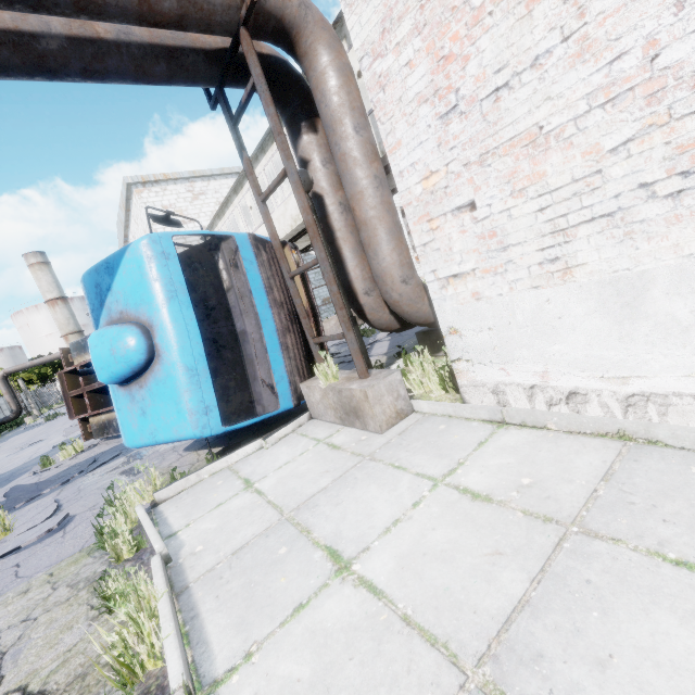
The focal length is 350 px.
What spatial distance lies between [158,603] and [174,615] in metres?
0.19

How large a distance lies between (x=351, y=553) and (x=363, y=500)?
0.58m

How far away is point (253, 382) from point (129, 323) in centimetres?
187

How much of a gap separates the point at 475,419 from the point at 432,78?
3.18 m

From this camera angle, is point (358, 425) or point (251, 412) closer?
point (358, 425)

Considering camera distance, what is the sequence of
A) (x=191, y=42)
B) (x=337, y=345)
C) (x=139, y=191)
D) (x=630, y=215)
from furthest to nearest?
(x=139, y=191) → (x=337, y=345) → (x=191, y=42) → (x=630, y=215)

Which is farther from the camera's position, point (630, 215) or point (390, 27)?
point (390, 27)

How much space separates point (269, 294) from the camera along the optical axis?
18.2 ft

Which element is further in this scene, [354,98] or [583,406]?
[354,98]

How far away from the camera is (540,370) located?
312 cm

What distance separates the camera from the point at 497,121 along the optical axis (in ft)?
8.69

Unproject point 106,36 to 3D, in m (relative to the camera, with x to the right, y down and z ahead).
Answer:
(-2.53, -3.27, 3.65)

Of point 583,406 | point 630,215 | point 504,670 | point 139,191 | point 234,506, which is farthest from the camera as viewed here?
point 139,191

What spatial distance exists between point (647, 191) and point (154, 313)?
5029 millimetres

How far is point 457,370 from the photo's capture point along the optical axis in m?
3.88

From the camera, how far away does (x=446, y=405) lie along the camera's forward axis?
3.92 m

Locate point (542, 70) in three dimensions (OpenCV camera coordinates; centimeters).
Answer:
(131, -186, 233)

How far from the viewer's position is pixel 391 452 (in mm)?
3617

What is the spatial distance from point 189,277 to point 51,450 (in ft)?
34.2

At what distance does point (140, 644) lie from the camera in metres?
2.04

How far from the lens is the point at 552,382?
10.1ft

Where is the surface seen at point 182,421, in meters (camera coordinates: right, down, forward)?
(-2.16, 0.98, 4.56)

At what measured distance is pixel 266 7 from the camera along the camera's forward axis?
12.5 feet
